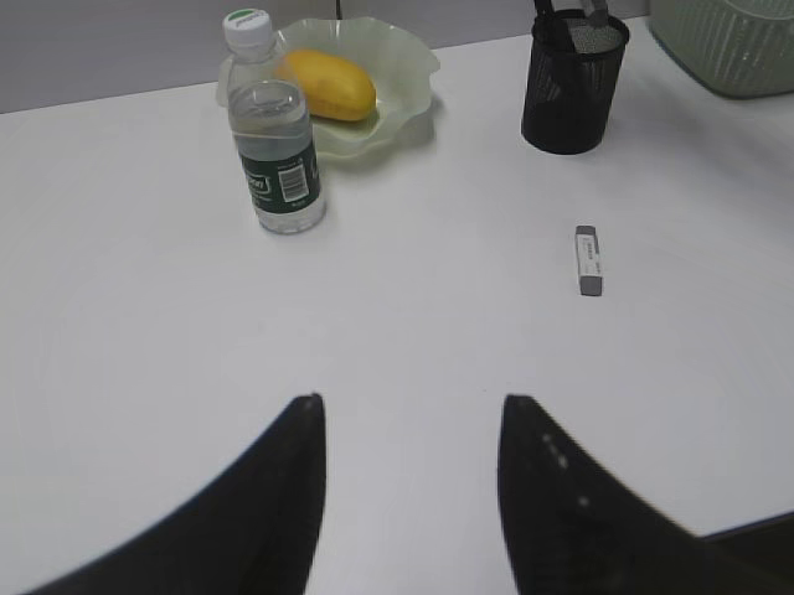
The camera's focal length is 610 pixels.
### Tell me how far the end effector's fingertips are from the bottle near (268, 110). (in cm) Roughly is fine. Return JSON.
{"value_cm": 34}

